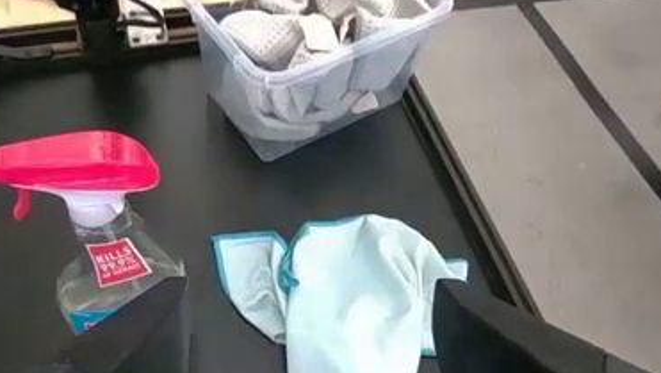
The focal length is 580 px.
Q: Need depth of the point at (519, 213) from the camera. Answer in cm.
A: 176.6 centimetres from the camera.
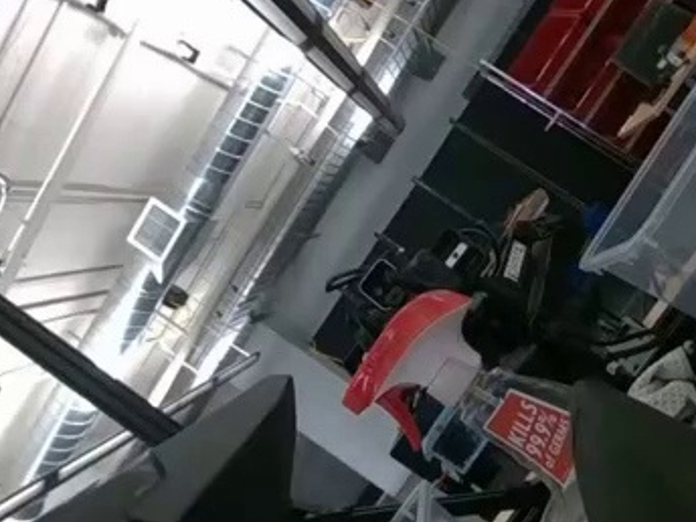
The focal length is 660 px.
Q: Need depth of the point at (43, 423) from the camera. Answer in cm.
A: 463.7 centimetres from the camera.
